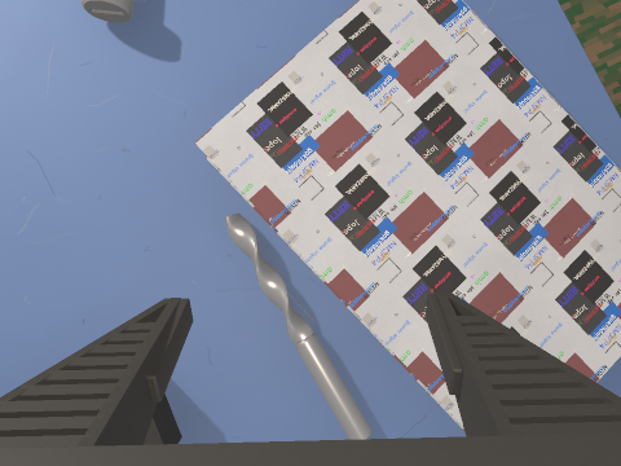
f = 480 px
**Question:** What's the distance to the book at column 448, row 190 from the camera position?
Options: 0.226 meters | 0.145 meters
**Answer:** 0.226 meters

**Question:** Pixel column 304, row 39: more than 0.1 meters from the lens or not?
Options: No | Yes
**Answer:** Yes

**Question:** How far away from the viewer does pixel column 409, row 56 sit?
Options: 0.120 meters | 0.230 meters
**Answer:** 0.230 meters

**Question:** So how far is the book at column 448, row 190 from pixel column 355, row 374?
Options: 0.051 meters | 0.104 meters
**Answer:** 0.104 meters

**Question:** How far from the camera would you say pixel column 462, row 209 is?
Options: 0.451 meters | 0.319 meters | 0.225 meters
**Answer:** 0.225 meters

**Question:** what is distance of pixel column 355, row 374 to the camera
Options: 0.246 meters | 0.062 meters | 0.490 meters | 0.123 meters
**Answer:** 0.246 meters

